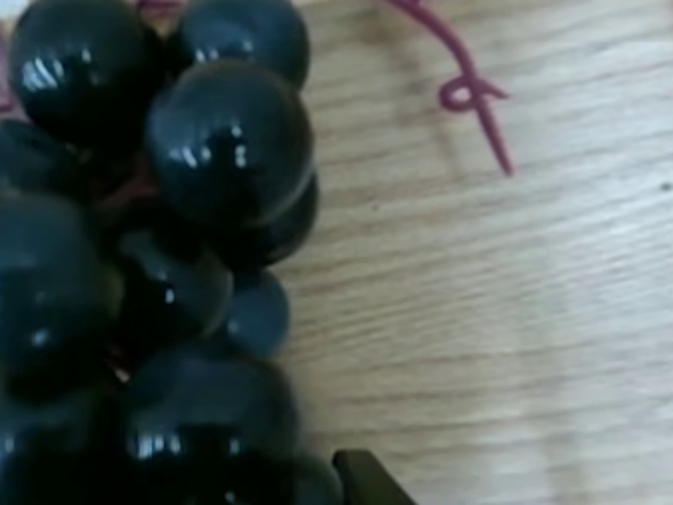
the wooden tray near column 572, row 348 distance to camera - 136mm
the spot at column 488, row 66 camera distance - 132mm
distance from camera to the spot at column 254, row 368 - 88mm
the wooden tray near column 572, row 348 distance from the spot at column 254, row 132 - 79mm
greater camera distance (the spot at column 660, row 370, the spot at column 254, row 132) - the spot at column 660, row 370
